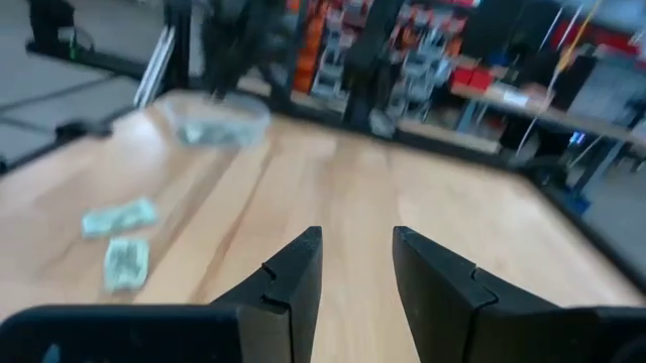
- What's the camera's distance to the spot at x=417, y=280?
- 8.3 cm.
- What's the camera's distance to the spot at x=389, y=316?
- 27.9 cm.
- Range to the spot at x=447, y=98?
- 213.0 cm.
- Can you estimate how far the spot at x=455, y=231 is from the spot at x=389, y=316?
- 19.1 cm.
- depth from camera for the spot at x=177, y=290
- 25.3 cm.
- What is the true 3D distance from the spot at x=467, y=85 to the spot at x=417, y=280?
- 218.5 cm.
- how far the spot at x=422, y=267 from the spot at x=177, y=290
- 23.1 cm.
